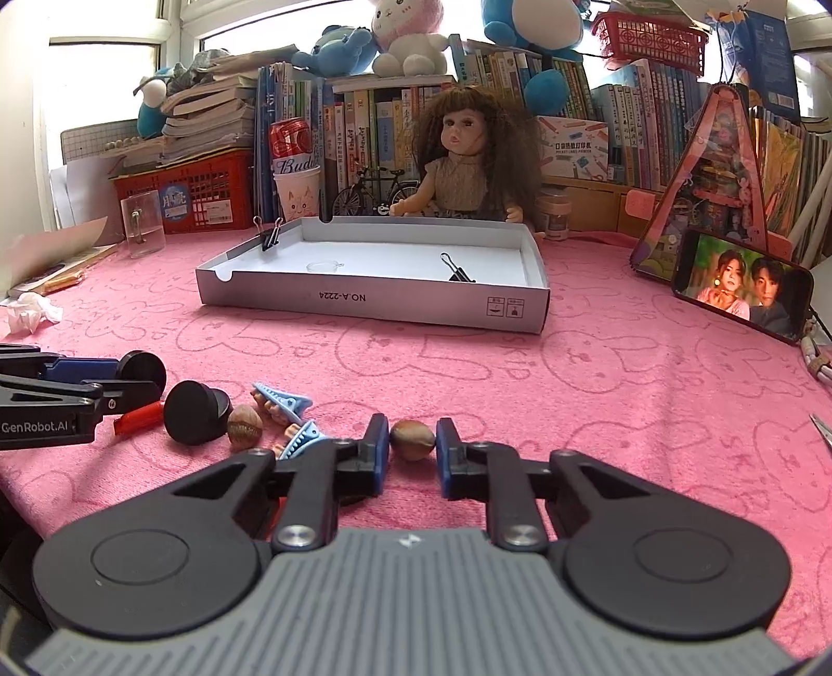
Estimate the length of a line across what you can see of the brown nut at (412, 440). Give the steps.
Real size ~ 1.8 cm
Edges: (412, 419), (412, 462)
Apparent size = 462 - 419 = 43 px
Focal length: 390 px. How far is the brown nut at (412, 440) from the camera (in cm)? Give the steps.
Depth = focal length * real size / apparent size = 390 * 1.8 / 43 = 16.3 cm
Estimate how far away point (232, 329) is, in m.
0.285
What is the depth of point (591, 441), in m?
0.178
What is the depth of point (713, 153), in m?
0.292
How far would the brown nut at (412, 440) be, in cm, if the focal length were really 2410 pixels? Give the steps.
Depth = focal length * real size / apparent size = 2410 * 1.8 / 43 = 100.9 cm
